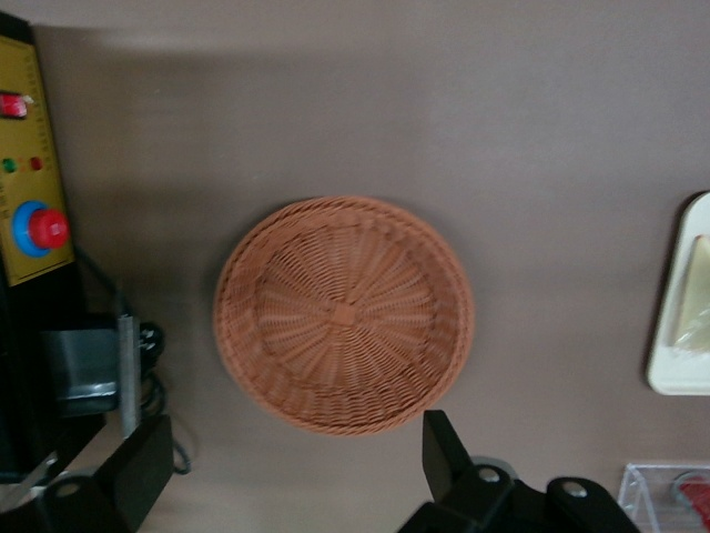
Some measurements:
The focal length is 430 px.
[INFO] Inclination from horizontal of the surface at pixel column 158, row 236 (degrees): 0 deg
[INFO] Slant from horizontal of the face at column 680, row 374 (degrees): 1 deg
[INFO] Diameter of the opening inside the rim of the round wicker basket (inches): 10.7 in
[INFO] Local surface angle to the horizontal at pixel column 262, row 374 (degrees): 56 deg
